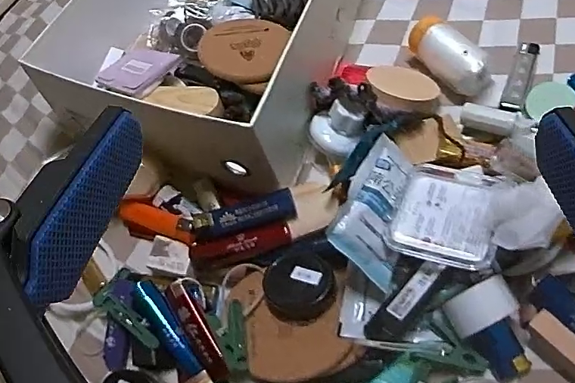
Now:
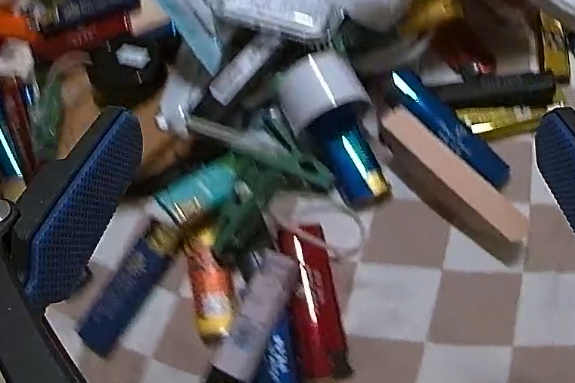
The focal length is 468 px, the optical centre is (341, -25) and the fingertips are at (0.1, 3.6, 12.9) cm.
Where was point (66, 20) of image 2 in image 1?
[223, 227]
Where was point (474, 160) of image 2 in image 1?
out of view
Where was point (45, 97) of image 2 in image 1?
[224, 312]
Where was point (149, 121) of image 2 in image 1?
[330, 333]
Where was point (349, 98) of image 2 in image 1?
[507, 314]
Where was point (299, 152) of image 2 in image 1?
[462, 347]
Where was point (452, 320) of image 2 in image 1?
out of view
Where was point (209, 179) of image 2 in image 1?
[392, 378]
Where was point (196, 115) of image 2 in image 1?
[376, 330]
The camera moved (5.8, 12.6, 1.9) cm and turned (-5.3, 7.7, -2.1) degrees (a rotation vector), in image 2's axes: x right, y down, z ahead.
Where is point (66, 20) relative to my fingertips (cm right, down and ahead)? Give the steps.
Same point in image 1: (223, 227)
Lens distortion: too large to triangulate
Estimated depth ≈ 28.8 cm
Right of the camera ≈ -19.4 cm
Down from the camera ≈ 3.1 cm
From the fingertips = (right, down, depth) - fingertips = (-19.4, 3.1, 28.8) - (0.1, 3.6, 12.9) = (-19.5, -0.5, 15.9) cm
Would closing now pinch that exact spot? no
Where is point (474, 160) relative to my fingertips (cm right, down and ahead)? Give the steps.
Same point in image 1: out of view, so can't triangulate
Estimated depth ≈ 21.7 cm
Right of the camera ≈ 6.7 cm
Down from the camera ≈ 9.3 cm
From the fingertips = (right, down, depth) - fingertips = (6.7, 9.3, 21.7) - (0.1, 3.6, 12.9) = (6.6, 5.7, 8.8) cm
Would closing now pinch that exact spot? no
